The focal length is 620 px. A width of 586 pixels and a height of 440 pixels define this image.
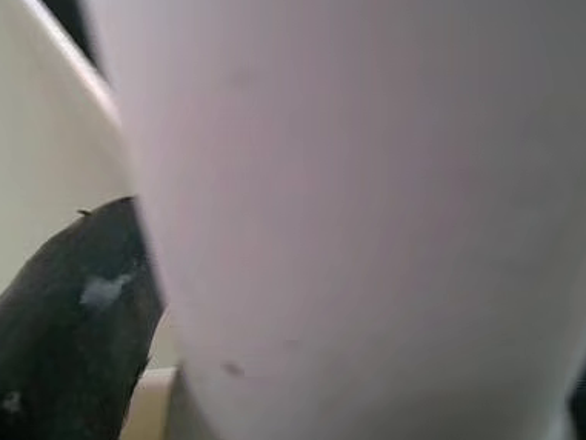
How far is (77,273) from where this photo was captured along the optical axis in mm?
71

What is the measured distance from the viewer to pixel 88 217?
0.083 meters

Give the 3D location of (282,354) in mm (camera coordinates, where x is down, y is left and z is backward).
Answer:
(12, 1, -59)

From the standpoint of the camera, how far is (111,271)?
0.073 m

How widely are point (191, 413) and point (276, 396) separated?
0.052 feet

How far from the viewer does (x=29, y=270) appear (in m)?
0.074

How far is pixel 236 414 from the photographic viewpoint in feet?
0.212

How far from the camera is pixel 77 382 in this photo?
0.218 ft

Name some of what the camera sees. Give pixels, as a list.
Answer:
- held leg (379,108)

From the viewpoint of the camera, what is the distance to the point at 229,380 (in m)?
0.064

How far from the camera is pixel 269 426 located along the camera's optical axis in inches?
2.46

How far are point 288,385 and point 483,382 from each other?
1.9cm

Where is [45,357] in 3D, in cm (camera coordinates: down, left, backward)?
(1.3, 2.4, -6.3)
